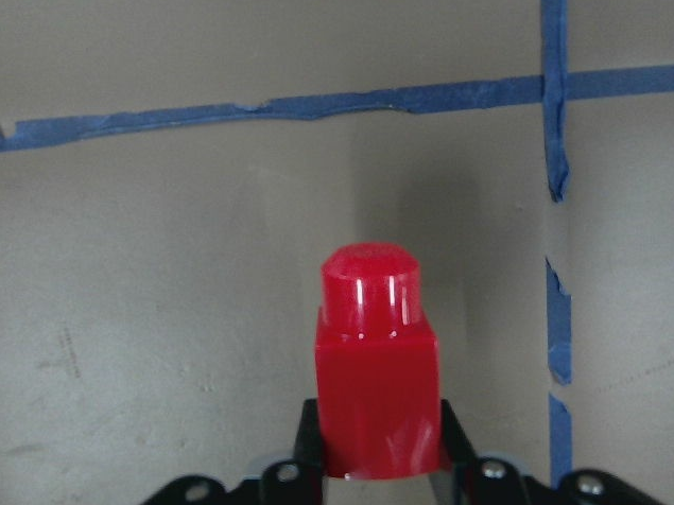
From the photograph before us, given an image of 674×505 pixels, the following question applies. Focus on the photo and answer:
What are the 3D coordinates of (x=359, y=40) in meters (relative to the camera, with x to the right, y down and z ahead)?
(0.008, -0.075, 0.175)

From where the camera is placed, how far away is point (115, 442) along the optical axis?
0.653ft

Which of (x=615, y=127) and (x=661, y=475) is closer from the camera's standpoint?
(x=615, y=127)

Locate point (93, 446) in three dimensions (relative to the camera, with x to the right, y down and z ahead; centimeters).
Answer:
(-9.8, 7.8, 19.9)

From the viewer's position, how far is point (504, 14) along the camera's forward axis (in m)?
0.18

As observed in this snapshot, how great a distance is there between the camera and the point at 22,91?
17.1 centimetres

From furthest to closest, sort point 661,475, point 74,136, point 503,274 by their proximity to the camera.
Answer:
point 661,475
point 503,274
point 74,136

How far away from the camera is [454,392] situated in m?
0.20

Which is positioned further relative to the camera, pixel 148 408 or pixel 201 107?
pixel 148 408

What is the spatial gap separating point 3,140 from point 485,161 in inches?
6.87

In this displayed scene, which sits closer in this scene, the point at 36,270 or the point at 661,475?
the point at 36,270

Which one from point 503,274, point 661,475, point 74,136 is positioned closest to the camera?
point 74,136

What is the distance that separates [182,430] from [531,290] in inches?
5.97

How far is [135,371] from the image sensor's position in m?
0.19

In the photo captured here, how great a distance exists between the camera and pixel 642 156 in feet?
0.62

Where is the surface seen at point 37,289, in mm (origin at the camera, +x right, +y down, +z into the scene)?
(-112, 14, 185)

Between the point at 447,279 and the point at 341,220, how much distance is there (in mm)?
48

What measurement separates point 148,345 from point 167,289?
0.95 inches

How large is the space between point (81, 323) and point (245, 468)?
8.7 centimetres

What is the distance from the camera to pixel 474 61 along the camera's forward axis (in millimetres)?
179

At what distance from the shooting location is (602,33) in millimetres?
180

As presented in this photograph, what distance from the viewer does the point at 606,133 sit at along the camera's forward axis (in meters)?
0.19

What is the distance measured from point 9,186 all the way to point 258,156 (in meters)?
0.09
